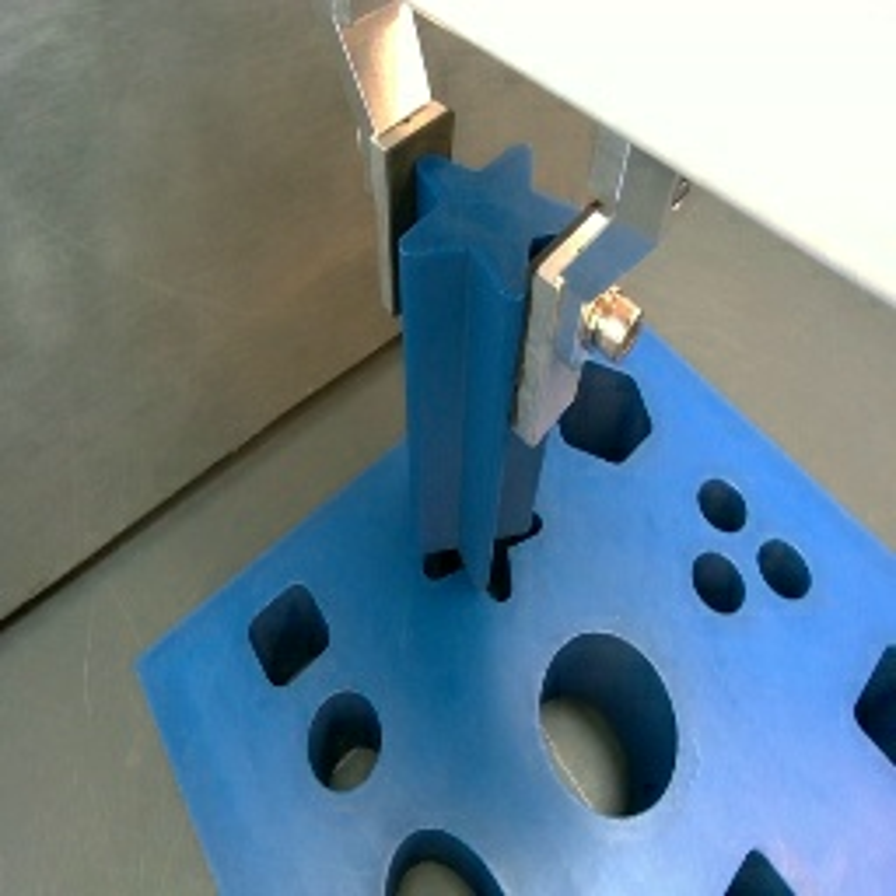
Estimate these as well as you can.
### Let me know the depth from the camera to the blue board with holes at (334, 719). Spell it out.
eighteen centimetres

